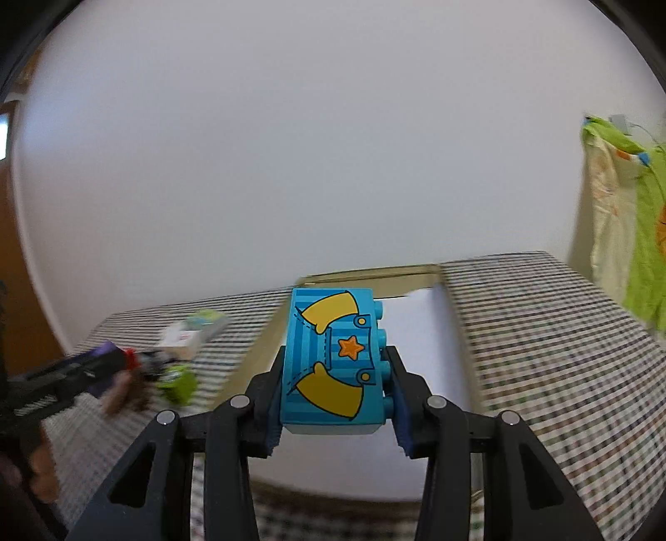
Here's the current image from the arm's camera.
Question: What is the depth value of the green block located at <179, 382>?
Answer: 9.9in

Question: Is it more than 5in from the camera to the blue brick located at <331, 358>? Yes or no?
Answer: no

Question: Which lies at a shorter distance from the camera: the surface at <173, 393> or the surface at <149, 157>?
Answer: the surface at <173, 393>

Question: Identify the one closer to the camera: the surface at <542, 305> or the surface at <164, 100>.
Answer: the surface at <542, 305>

